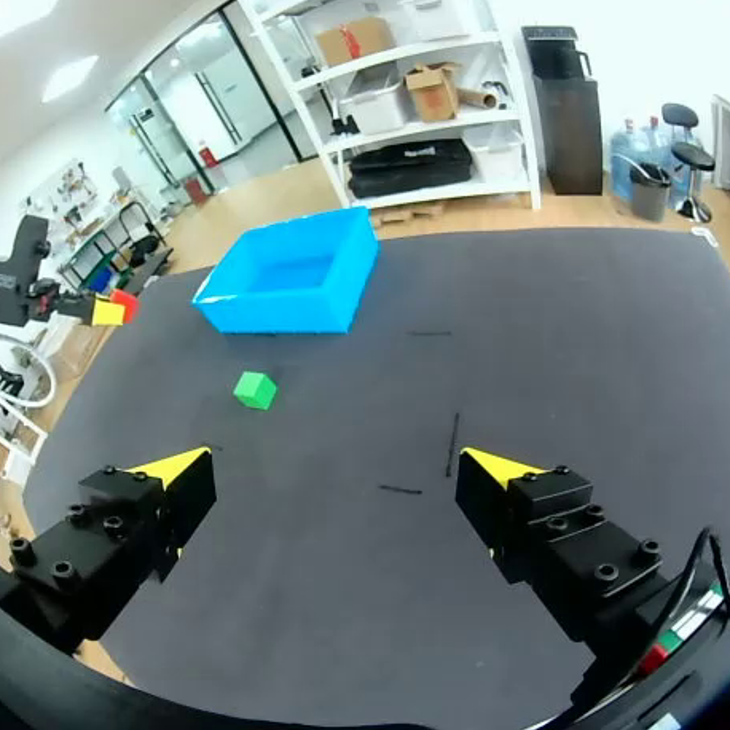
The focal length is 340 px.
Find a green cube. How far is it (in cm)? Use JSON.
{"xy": [257, 389], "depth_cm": 34.6}
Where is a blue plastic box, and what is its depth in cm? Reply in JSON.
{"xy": [292, 276], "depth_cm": 51.0}
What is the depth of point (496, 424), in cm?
25.4
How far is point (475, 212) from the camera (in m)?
1.678
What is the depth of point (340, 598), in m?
0.203
